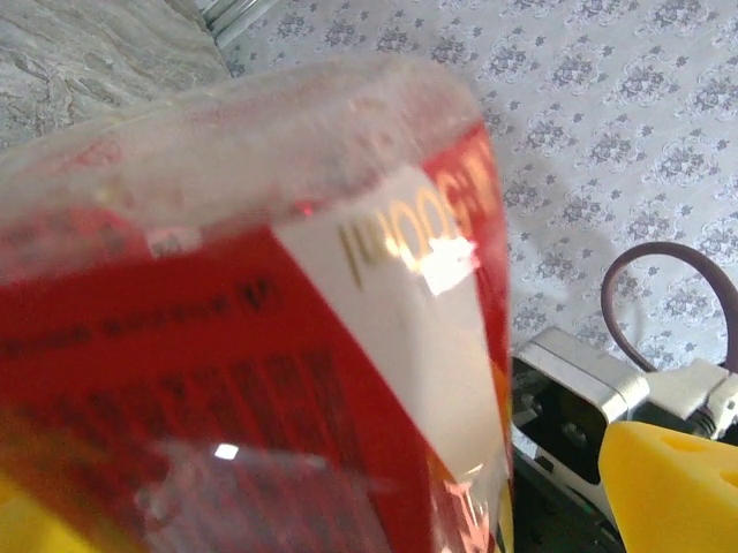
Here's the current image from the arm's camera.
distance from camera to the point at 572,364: 15.5 centimeters.
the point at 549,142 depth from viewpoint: 62.3 centimeters.
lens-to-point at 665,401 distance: 14.1 centimeters.
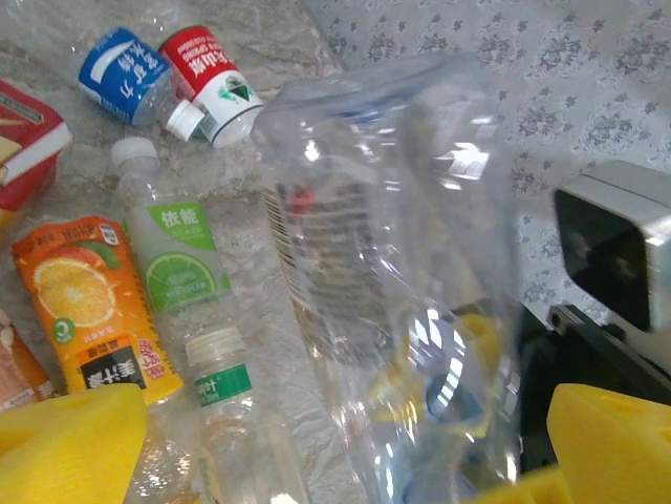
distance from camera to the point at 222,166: 40.8 centimeters.
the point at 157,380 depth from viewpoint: 24.3 centimeters.
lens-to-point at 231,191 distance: 40.2 centimeters.
